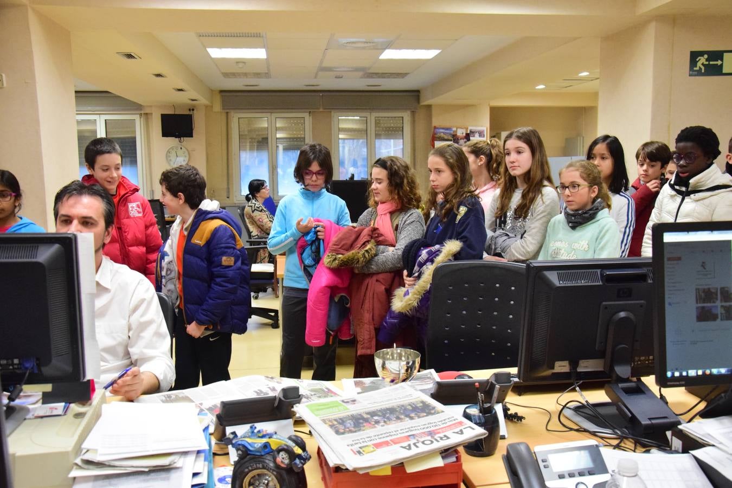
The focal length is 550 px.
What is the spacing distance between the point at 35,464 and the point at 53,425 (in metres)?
0.11

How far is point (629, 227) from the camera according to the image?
2973 millimetres

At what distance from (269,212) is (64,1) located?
3.47 meters

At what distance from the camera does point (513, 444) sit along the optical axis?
1.14 metres

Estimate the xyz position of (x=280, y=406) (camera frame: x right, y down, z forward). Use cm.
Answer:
(-21, 40, 133)

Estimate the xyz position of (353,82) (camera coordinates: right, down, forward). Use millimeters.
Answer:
(-217, -2750, 9320)

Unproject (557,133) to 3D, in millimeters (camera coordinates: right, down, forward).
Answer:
(4168, -2406, 11922)

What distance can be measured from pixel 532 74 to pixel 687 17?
3196 mm

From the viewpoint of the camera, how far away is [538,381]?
59.4 inches

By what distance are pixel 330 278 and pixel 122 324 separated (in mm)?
1106

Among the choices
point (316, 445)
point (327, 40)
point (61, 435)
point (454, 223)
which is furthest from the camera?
point (327, 40)

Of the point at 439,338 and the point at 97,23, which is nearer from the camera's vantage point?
the point at 439,338

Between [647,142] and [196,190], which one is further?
[647,142]

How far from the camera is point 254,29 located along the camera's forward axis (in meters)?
4.58

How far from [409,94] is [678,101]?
6385mm

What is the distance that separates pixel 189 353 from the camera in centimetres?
262

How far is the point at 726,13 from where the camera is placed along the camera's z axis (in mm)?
4219

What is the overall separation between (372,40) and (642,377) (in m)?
5.54

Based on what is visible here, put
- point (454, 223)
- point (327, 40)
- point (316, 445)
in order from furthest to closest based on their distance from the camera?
point (327, 40), point (454, 223), point (316, 445)

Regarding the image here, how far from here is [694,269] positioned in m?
1.24

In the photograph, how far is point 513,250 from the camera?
2.69m

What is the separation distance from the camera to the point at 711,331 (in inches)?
49.5

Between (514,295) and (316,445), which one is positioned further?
(514,295)
